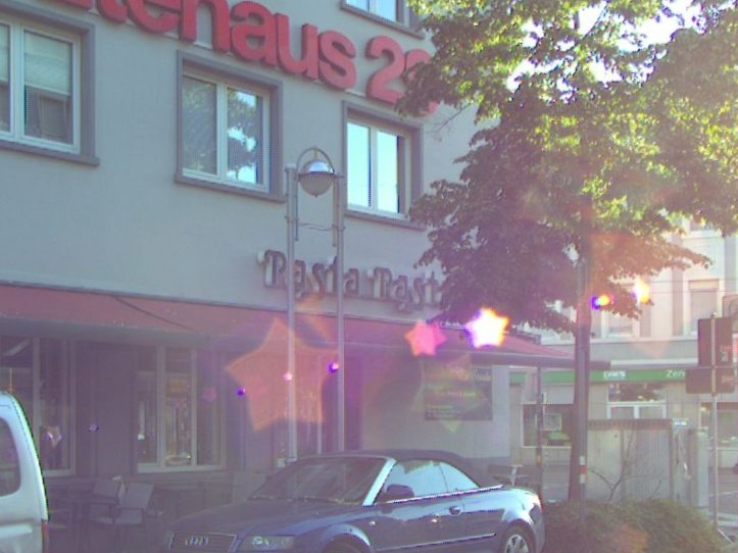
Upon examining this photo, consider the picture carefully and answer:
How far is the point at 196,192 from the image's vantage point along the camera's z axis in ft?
45.0

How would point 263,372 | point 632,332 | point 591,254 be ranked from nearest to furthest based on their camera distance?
point 263,372 → point 591,254 → point 632,332

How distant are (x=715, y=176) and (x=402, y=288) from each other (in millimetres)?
5848

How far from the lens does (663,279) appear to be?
43472 millimetres

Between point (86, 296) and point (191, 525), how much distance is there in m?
4.20

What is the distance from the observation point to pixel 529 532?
35.2 feet

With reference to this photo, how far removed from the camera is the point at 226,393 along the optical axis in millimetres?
13881

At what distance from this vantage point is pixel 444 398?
58.3ft

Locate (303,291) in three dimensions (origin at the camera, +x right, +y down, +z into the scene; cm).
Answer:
(-98, 20, 1504)

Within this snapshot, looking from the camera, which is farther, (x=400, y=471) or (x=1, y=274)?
(x=1, y=274)

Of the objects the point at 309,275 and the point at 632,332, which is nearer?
the point at 309,275

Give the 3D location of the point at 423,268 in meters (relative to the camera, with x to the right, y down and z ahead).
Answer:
(0.82, -0.10, 17.42)

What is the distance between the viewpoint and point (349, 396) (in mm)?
15903

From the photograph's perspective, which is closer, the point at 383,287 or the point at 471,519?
the point at 471,519

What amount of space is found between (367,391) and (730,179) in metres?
5.95

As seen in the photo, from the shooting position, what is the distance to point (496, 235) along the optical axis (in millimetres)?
14103

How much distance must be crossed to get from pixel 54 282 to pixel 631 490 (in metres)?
7.70

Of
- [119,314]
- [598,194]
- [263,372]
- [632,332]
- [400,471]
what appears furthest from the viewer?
[632,332]

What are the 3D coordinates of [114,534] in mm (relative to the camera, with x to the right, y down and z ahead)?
(-3131, 3064, 12023)

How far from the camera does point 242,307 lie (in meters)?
13.7

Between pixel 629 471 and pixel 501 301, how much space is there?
3.24 meters

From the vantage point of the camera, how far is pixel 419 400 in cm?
1739

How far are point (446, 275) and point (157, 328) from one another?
5.21 meters
